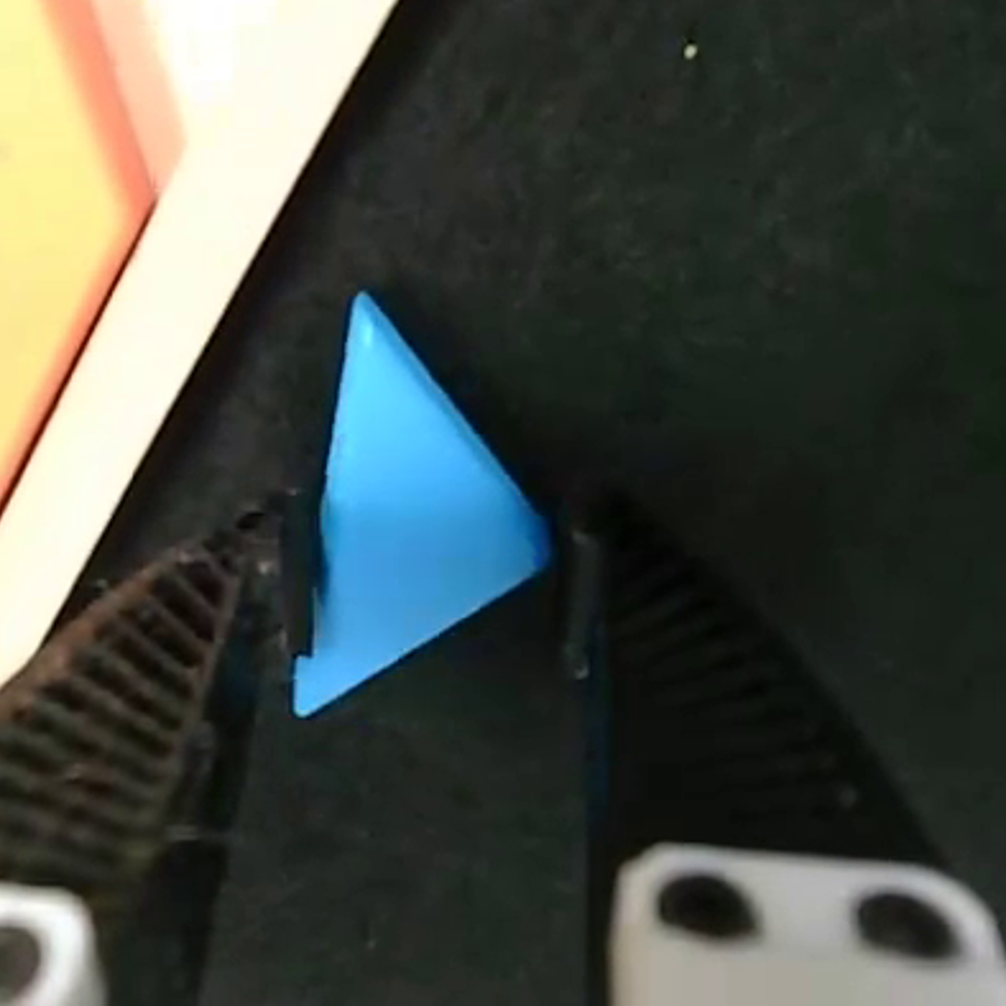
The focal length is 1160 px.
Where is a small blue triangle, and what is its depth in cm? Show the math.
Pixel: (430, 532)
Edges: (323, 502), (547, 538)
Apparent size = √((547 - 323)² + (538 - 502)²) = 227 px
Physical size ≈ 2.4 cm
Depth = focal length × physical size / apparent size = 1160 × 2.4 / 227 = 12.3 cm
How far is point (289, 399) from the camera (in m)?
0.123
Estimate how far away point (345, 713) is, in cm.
13.9
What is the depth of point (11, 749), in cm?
9.1
